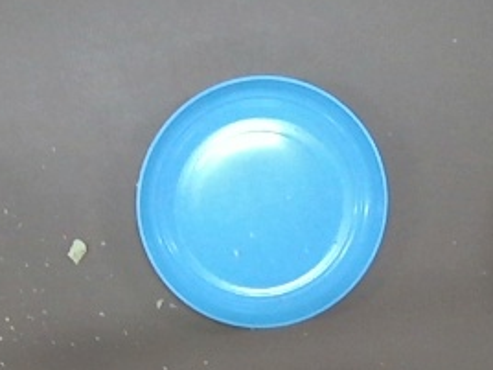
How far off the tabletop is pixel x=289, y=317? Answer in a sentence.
It's 0.7 in up.
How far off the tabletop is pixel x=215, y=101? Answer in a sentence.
Its height is 0.7 in.
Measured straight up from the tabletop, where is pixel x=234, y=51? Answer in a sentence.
It's 0.0 in up.
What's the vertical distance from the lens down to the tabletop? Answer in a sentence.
It's 23.1 in up.
